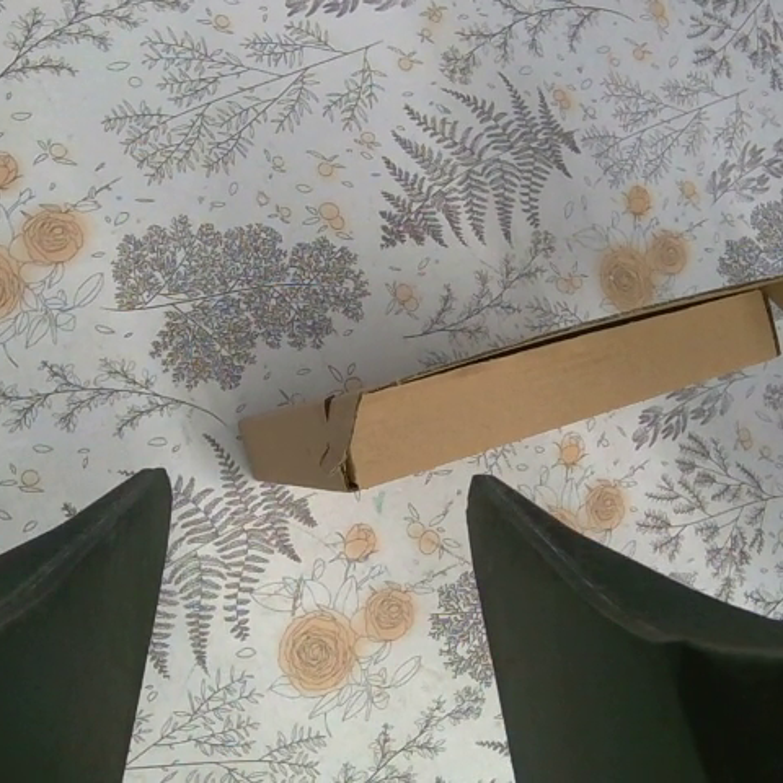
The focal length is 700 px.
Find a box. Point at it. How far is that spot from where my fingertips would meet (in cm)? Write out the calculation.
Where the fingertips would meet: pixel (323, 487), depth ≈ 14.9 cm
Box: pixel (346, 441), depth ≈ 20.4 cm
Forward = object depth - fingertip depth = 20.4 - 14.9 = 5.5 cm
Right of the fingertips ≈ 0.6 cm
Down from the fingertips ≈ -0.7 cm
Distance = √(forward² + right² + down²) = √(5.5² + 0.6² + (-0.7)²) = 5.6 cm
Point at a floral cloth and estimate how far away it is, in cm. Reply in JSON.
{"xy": [48, 229], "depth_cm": 33.4}
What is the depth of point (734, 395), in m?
0.452
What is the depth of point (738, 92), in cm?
49.3
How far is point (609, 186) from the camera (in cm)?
44.4
